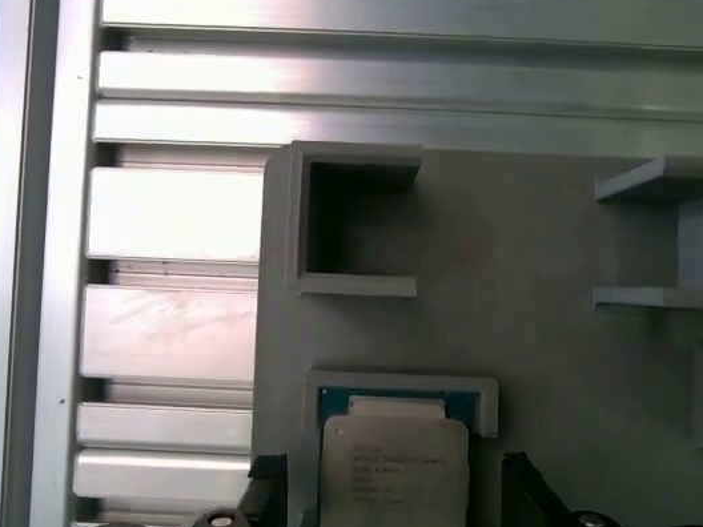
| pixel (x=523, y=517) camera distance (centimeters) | 12 |
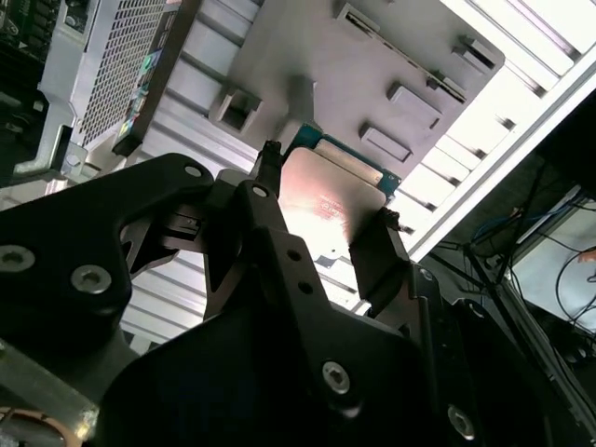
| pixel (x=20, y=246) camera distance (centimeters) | 6 |
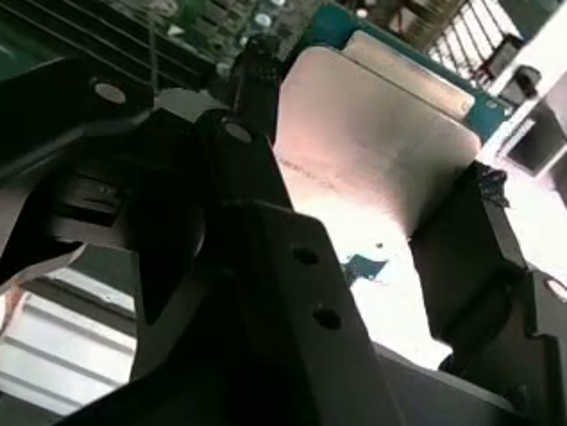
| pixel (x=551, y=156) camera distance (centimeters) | 38 |
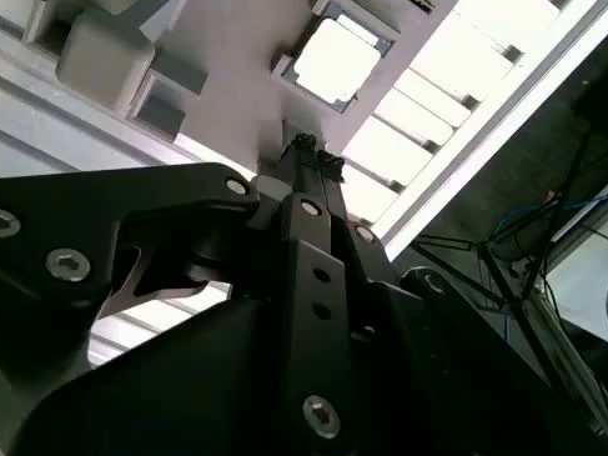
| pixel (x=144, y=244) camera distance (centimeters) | 10 |
